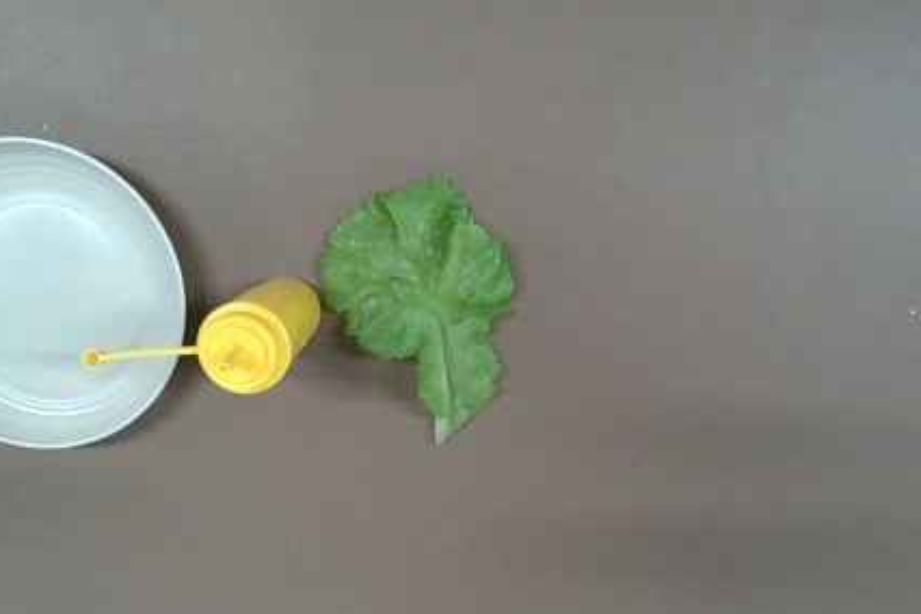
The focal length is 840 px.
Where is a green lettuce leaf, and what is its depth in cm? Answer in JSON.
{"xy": [414, 273], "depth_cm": 54.3}
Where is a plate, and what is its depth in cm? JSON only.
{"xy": [20, 256], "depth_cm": 54.2}
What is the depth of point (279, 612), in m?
0.613
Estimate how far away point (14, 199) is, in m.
0.532
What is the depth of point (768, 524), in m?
0.601
